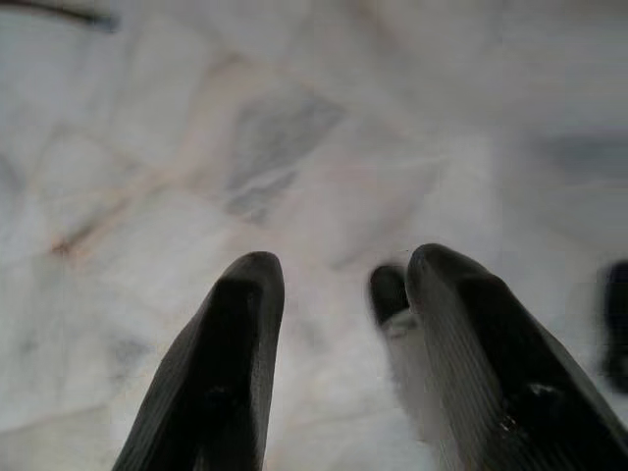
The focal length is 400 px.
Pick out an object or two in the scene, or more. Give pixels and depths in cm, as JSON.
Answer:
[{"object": "marble floor", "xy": [293, 147], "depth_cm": 66.2}]

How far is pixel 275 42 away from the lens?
72.1 cm

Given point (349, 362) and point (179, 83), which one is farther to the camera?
point (179, 83)

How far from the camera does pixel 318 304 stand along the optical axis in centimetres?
63.6

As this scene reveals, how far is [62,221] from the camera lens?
771mm

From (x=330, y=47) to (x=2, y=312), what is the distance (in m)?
0.83

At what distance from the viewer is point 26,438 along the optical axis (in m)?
0.81

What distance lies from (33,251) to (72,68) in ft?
1.20

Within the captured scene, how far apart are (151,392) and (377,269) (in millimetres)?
563

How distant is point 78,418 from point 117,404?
0.326 ft

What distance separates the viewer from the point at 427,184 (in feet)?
2.03

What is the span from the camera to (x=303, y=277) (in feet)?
2.12

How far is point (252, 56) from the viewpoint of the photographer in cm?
72.4

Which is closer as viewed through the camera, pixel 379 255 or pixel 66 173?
pixel 379 255

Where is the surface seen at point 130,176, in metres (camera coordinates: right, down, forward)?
(-0.349, -0.110, 0.745)

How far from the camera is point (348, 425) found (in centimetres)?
61.9

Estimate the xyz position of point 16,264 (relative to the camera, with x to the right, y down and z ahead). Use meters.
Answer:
(-0.601, 0.060, 0.792)
